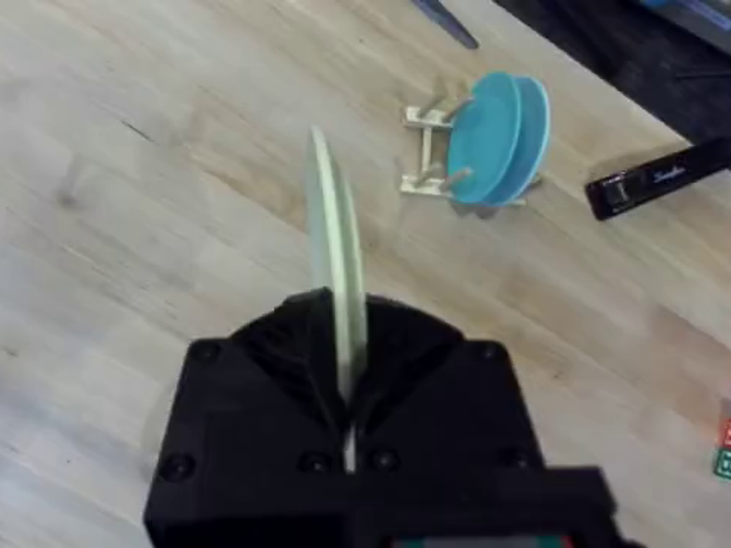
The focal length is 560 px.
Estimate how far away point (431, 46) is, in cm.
55.8
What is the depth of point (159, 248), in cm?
48.2
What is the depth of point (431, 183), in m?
0.529
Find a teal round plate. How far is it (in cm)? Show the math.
Position in the image: (485, 131)
Edge pixels: (470, 202), (498, 73)
Span in the image = √((498 - 470)² + (202 - 73)²) = 132 px
Real span ≈ 11.0 cm
Distance from the camera = focal length · real span / span in the image = 560 · 11.0 / 132 = 46.7 cm
